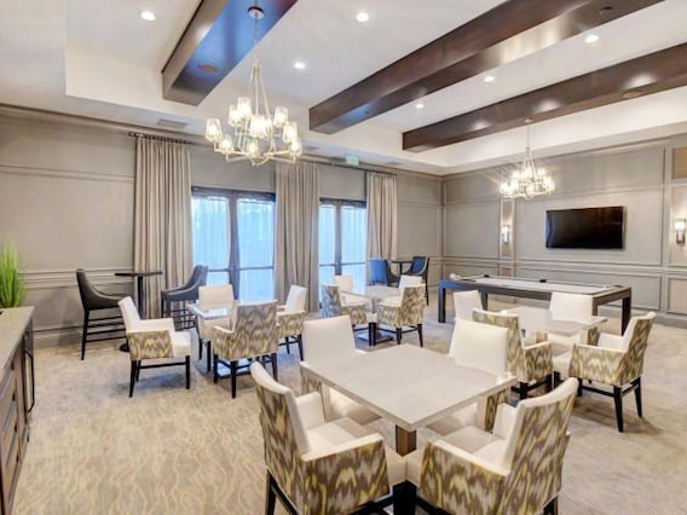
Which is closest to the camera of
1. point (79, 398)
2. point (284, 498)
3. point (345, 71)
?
point (284, 498)

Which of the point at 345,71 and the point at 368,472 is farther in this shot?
the point at 345,71

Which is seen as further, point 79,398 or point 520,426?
point 79,398

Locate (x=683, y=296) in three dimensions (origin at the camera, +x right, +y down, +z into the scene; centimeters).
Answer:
(561, 65, 630)

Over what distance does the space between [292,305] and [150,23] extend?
10.9 feet

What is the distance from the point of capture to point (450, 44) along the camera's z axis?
3.97 meters

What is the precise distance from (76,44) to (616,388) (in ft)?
20.4

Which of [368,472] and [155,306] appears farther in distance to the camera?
[155,306]

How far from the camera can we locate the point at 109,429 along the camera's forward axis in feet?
10.7

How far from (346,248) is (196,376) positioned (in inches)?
190

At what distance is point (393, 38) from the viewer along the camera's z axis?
13.5 feet

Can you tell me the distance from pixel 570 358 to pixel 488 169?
6.61 metres

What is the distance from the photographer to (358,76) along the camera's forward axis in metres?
5.13

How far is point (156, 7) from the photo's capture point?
3.62 m

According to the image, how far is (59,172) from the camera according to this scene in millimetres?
5605

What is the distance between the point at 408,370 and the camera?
8.01 ft

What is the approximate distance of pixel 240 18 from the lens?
3.24 metres

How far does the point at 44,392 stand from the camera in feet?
13.2

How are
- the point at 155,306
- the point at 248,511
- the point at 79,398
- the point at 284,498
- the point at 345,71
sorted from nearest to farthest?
1. the point at 284,498
2. the point at 248,511
3. the point at 79,398
4. the point at 345,71
5. the point at 155,306

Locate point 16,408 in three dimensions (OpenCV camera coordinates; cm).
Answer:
(-204, 94, 256)

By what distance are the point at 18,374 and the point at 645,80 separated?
6480 millimetres

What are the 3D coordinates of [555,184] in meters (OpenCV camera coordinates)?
(4.34, -1.49, 7.92)

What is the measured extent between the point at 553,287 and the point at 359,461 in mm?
5132
